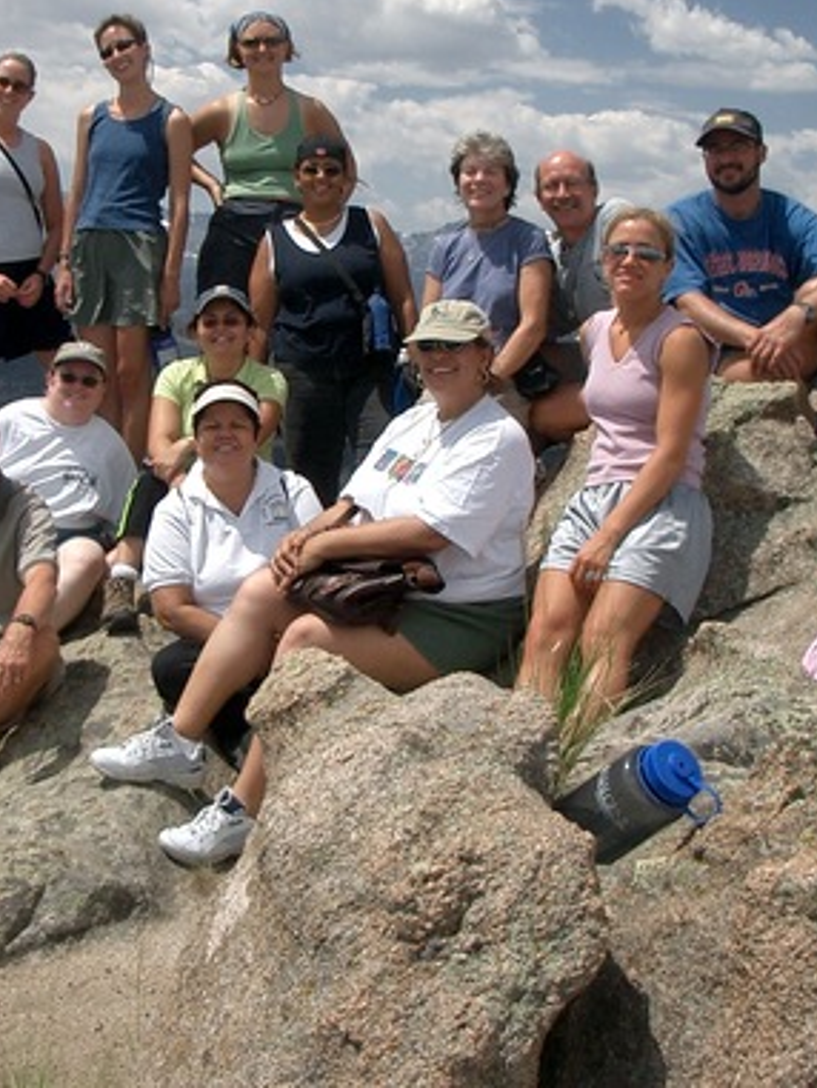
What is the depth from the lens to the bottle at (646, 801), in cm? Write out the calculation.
Opposite edges: (564, 816), (695, 753)
Actual span parallel to the image plane ≈ 16.5 cm
Apparent span = √((695 - 564)² + (816 - 753)²) = 145 px
Focal length ≈ 1850 px
Distance from the camera = focal length · actual span / apparent span = 1850 · 16.5 / 145 = 210.5 cm
